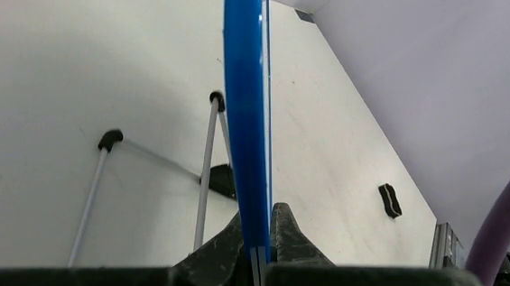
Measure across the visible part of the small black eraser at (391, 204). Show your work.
True span ≈ 7.4 cm
Edges: (384, 184), (396, 218)
Span in pixels = √((396 - 384)² + (218 - 184)²) = 36 px
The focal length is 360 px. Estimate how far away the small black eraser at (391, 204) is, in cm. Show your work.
Depth = focal length × true span / span in pixels = 360 × 7.4 / 36 = 74.0 cm
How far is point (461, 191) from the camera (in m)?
1.03
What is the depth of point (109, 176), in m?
0.29
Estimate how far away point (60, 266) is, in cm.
23.3
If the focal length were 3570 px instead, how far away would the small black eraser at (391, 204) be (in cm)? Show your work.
Depth = focal length × true span / span in pixels = 3570 × 7.4 / 36 = 733.8 cm
